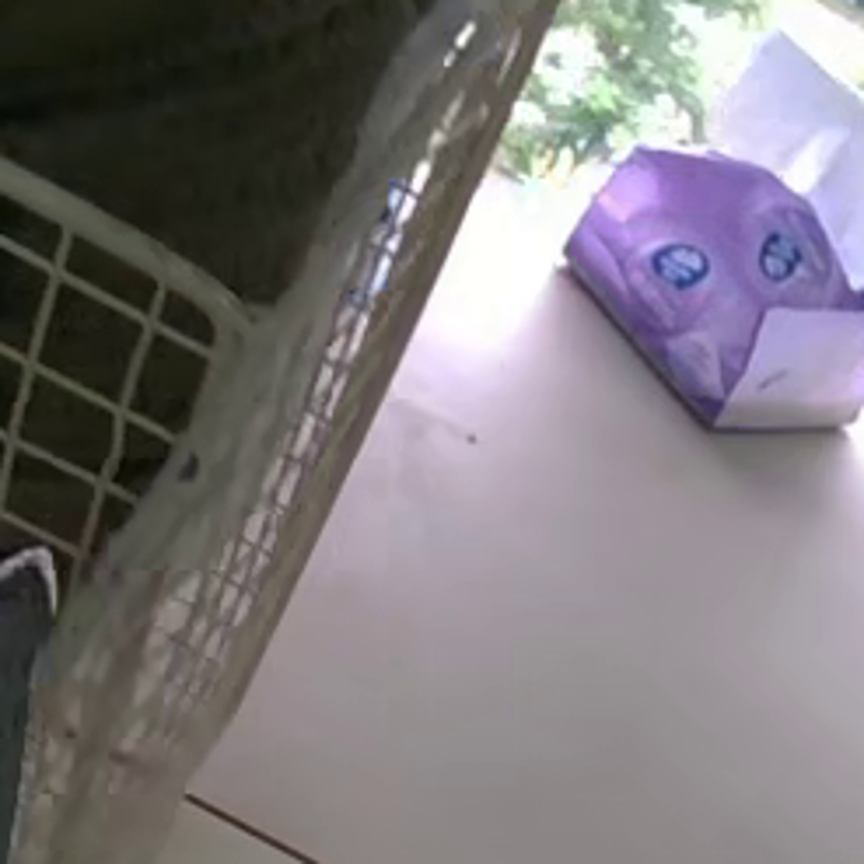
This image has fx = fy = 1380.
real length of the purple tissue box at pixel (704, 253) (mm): 123
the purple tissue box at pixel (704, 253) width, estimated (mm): 78
